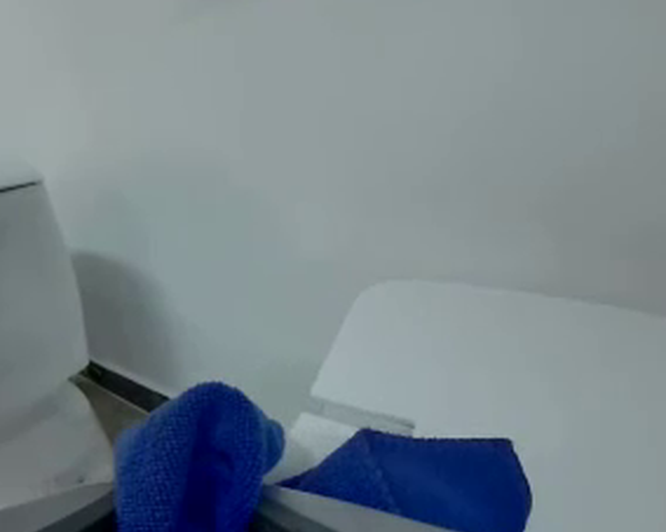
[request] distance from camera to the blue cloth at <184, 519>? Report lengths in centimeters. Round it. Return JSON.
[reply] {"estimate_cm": 6}
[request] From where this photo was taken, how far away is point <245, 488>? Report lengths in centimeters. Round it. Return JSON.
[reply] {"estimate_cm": 8}
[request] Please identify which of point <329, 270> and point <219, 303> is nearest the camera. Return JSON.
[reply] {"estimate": "point <329, 270>"}
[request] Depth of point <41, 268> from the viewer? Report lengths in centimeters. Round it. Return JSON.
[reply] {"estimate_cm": 36}
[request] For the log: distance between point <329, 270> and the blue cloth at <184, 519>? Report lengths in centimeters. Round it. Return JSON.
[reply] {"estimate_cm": 39}
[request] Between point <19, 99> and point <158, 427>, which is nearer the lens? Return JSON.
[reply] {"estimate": "point <158, 427>"}
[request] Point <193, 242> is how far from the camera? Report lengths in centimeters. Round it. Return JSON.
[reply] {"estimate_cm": 51}
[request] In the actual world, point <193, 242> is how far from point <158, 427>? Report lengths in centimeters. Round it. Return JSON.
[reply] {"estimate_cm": 47}
